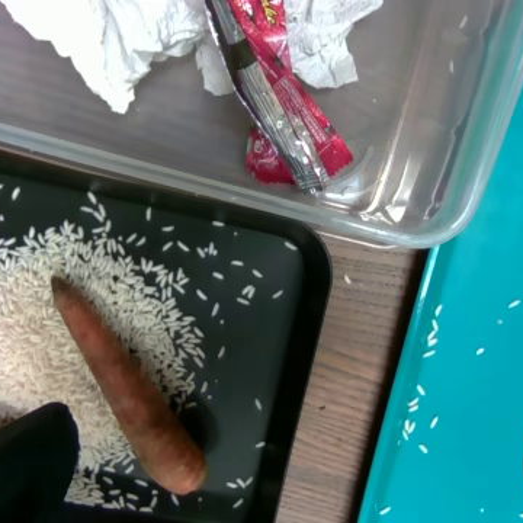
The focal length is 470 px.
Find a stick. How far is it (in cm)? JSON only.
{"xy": [128, 385], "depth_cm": 23.0}
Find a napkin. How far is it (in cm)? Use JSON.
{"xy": [114, 35], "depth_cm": 19.8}
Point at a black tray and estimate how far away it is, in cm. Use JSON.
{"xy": [272, 320], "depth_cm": 25.4}
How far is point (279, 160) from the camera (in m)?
0.22
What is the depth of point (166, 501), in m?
0.26
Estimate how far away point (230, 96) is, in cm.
24.3
